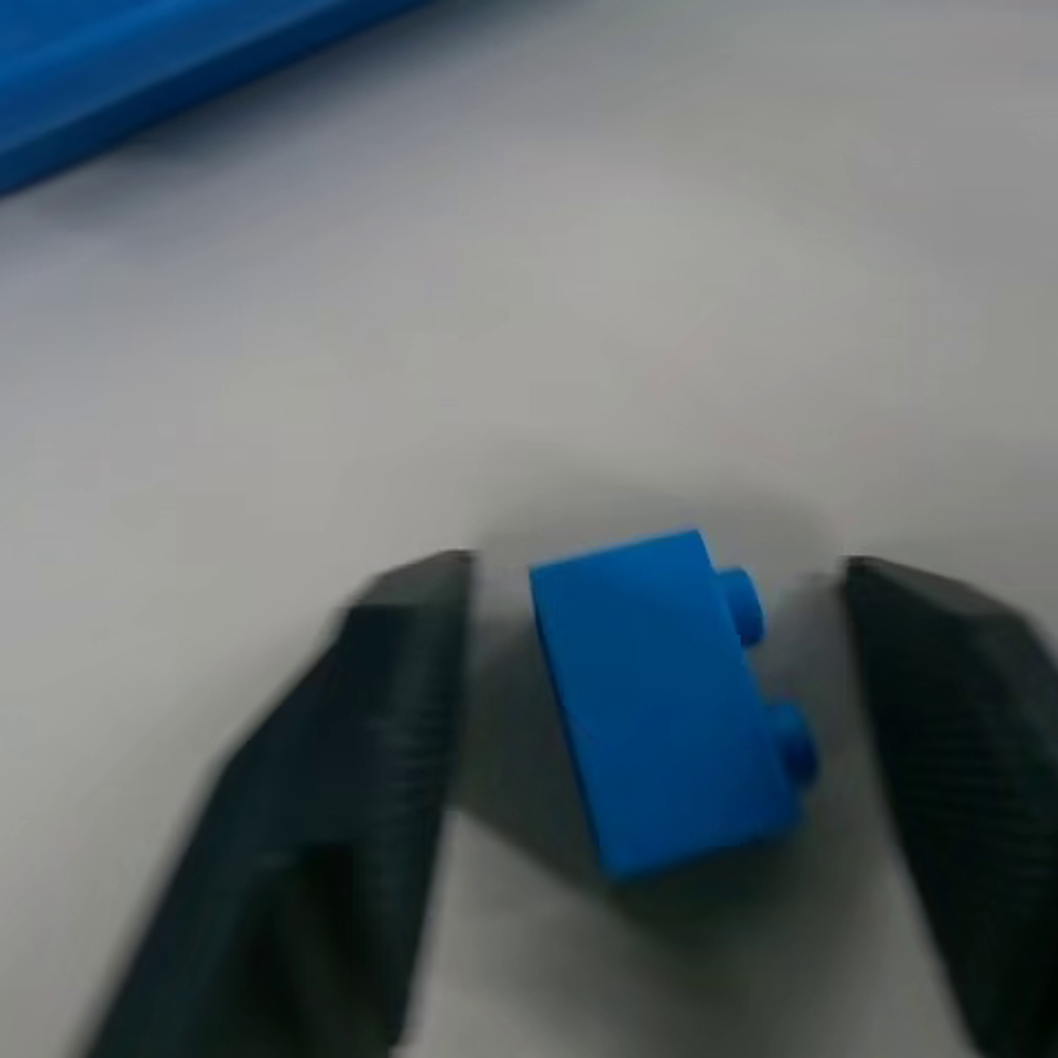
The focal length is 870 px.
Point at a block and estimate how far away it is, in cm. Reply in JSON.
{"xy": [666, 708], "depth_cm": 8.6}
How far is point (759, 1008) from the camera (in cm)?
7.9
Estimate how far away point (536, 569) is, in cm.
9.6
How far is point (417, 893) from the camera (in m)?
0.074
